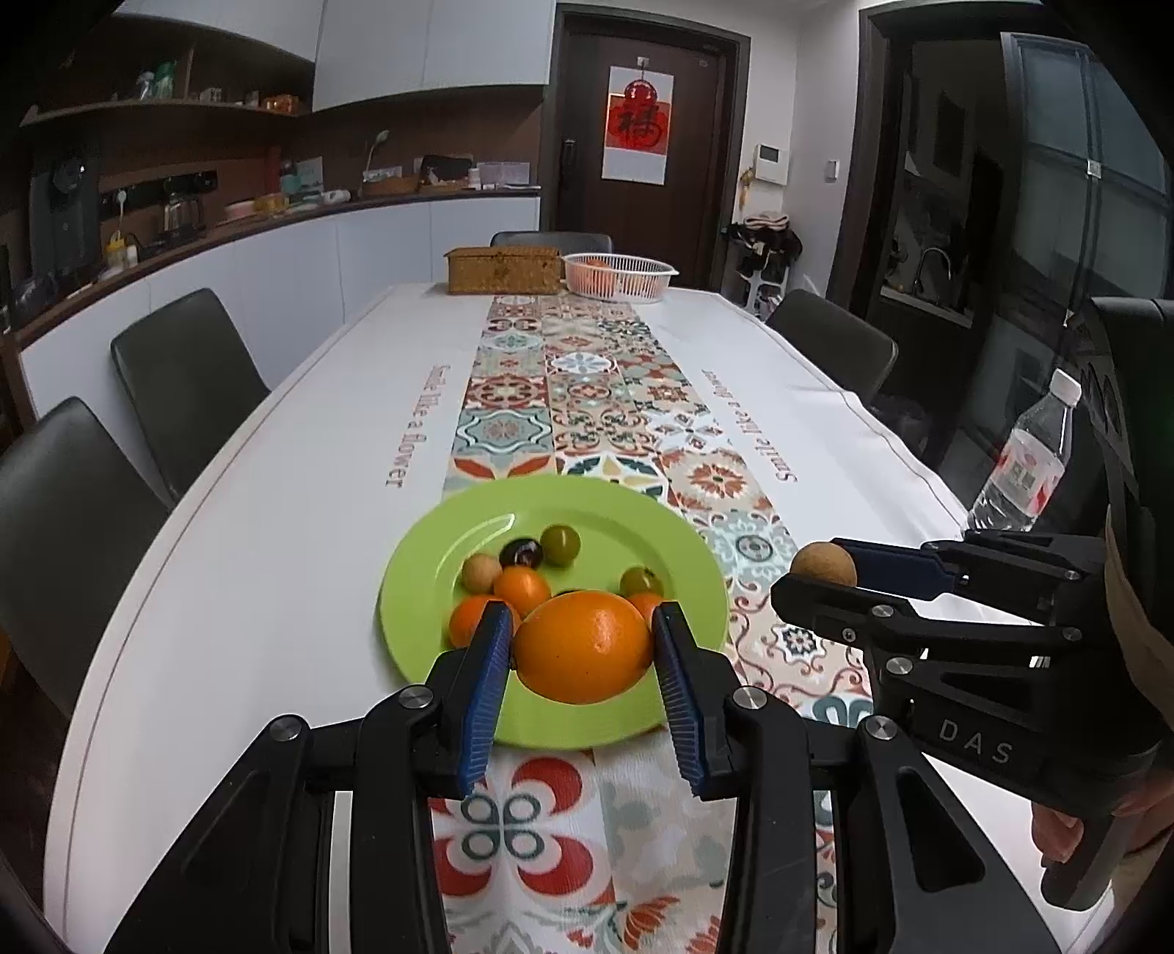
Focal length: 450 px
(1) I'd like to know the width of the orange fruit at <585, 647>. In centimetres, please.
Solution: 3.6 cm.
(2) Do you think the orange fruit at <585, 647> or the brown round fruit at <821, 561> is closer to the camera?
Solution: The orange fruit.
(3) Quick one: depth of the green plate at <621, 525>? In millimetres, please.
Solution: 335 mm.
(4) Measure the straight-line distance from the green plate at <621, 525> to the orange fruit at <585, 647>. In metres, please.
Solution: 0.229 m.
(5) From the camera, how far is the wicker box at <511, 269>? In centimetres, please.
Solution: 89.0 cm.
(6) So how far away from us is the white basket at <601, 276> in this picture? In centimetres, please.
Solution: 87.3 cm.
